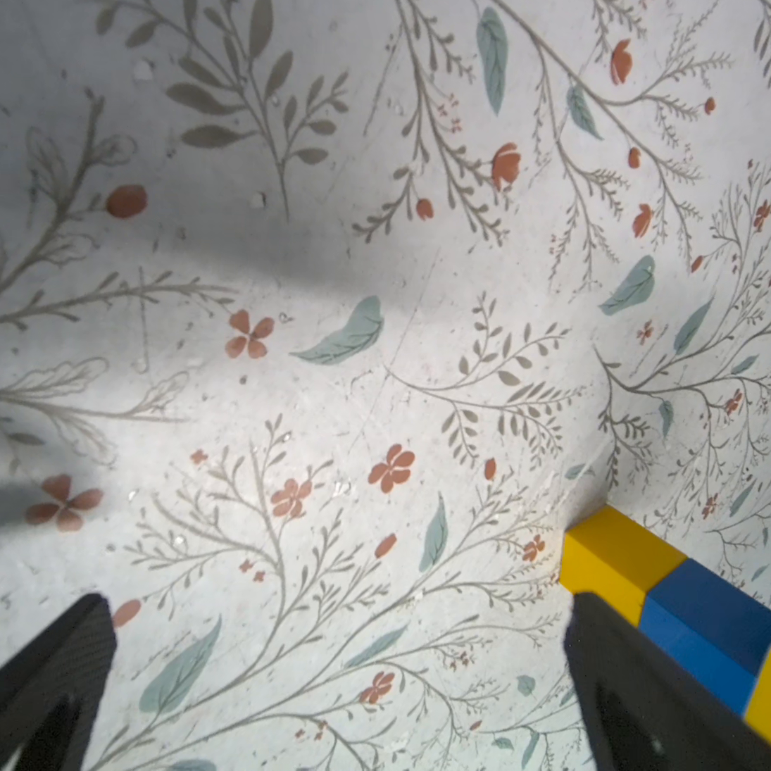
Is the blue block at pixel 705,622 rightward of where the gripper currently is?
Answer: yes
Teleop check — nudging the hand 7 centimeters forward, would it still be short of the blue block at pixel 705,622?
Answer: no
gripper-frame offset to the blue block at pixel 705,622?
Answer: 14.1 centimeters right / 8.0 centimeters down / 5.3 centimeters forward
